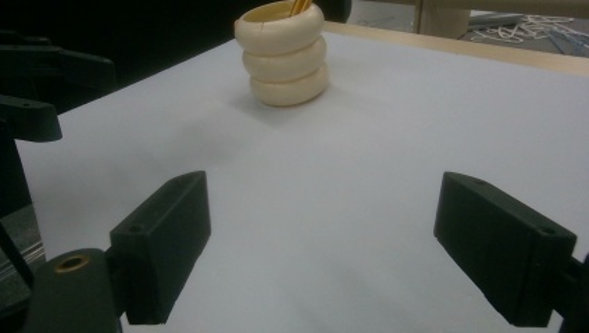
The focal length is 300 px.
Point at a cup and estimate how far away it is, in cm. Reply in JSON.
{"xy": [281, 40], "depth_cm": 31.3}
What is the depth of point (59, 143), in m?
0.394
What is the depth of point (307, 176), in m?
0.275
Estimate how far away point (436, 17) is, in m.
1.657
